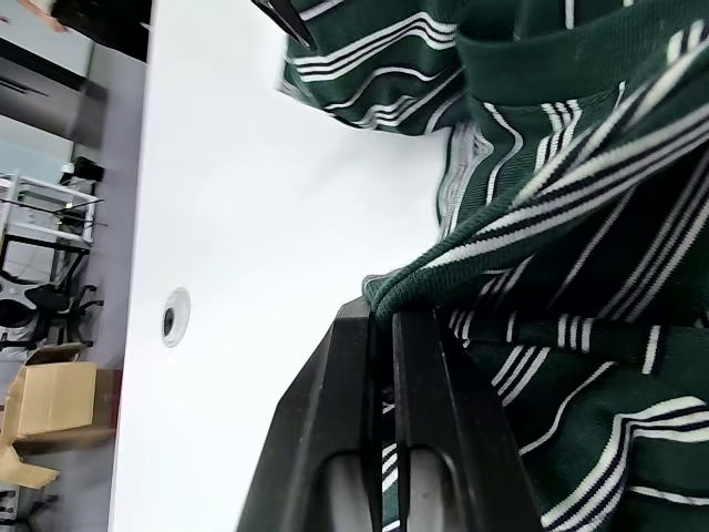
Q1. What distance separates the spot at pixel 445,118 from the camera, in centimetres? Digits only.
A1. 18.5

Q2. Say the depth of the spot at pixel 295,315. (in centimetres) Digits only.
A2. 24.6

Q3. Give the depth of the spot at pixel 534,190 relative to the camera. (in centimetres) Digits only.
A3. 6.9

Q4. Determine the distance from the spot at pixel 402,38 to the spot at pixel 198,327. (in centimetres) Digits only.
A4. 29.5

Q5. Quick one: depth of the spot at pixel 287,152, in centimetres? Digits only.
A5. 28.2

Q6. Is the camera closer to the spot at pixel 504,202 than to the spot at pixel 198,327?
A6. Yes

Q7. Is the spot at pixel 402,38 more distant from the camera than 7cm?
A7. Yes

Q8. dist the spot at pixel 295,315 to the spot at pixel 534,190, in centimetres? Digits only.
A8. 20.1

